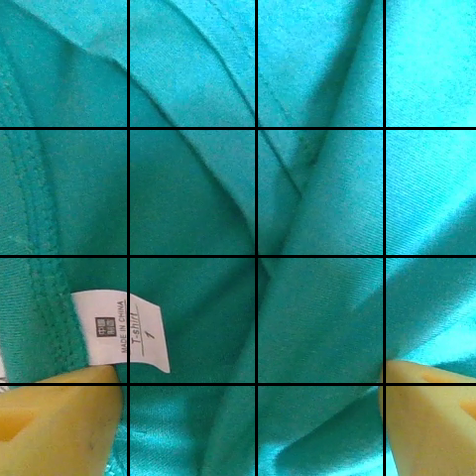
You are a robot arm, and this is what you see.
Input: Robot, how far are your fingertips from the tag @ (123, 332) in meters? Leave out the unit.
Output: 0.032
